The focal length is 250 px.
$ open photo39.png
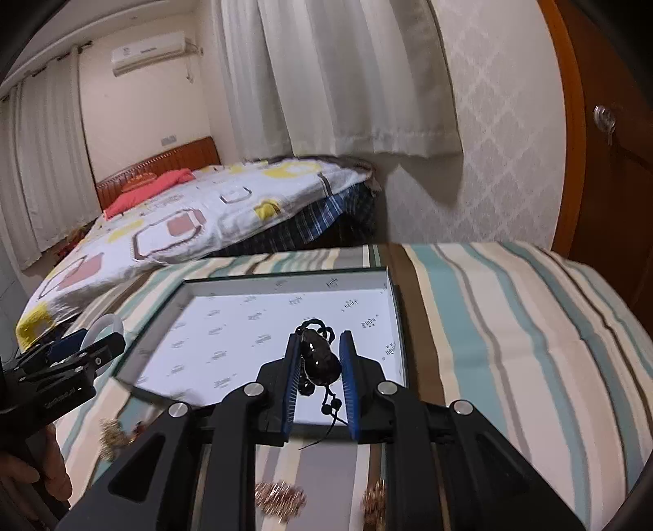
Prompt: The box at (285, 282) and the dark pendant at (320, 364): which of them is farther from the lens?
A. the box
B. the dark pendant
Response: A.

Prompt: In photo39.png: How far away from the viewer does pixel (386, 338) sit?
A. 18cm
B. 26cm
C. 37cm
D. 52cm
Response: B.

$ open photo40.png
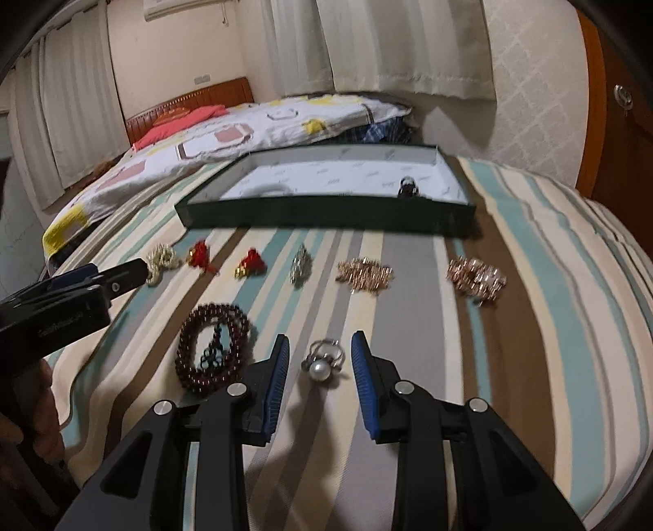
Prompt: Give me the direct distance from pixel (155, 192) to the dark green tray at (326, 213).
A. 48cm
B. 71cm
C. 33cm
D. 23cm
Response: A.

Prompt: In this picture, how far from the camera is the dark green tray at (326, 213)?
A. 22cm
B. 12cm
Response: A.

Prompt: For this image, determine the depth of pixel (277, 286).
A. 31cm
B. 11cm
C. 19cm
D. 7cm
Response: C.

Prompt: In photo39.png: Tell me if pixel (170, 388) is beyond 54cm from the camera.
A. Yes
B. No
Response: B.

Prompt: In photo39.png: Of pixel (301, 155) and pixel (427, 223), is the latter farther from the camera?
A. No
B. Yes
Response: A.

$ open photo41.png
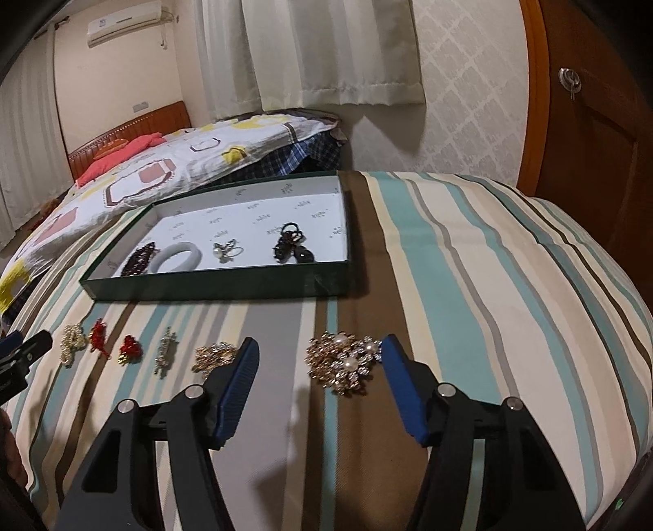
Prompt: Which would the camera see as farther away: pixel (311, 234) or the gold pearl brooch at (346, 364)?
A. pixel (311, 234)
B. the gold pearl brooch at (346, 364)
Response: A.

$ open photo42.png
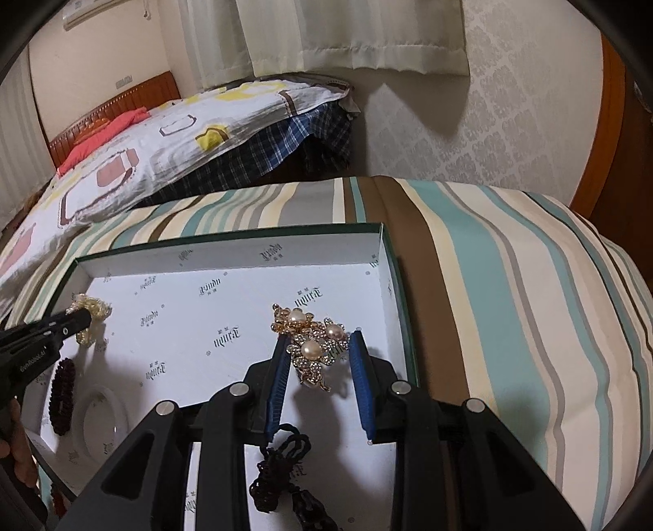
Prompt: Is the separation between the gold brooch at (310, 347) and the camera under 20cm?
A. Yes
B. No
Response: A.

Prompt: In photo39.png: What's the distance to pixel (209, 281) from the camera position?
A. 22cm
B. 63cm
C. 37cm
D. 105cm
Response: C.

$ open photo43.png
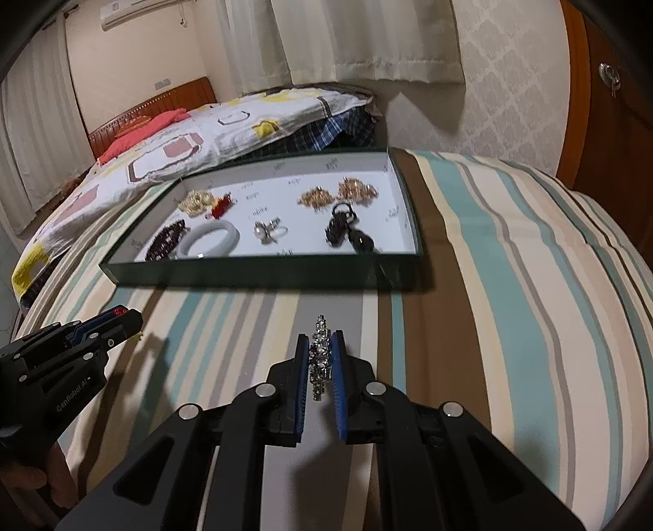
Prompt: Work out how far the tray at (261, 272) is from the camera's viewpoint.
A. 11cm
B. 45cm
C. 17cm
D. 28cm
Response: C.

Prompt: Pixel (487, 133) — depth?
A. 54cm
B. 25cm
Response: A.

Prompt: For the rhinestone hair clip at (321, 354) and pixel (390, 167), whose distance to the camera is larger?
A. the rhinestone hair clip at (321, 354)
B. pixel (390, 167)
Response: B.

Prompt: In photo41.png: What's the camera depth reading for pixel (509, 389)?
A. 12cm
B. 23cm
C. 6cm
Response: A.

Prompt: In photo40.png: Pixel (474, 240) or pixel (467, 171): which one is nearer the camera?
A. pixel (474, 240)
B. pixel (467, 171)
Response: A.

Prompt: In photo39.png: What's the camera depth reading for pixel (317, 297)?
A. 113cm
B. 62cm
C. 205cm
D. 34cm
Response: D.

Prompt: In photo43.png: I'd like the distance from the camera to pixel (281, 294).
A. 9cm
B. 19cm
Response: B.

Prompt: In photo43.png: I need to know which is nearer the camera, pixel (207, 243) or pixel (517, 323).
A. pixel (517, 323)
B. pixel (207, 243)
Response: A.

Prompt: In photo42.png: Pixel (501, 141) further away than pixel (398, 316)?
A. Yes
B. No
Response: A.

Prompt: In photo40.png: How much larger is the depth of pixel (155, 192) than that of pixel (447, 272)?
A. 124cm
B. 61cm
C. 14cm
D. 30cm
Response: D.

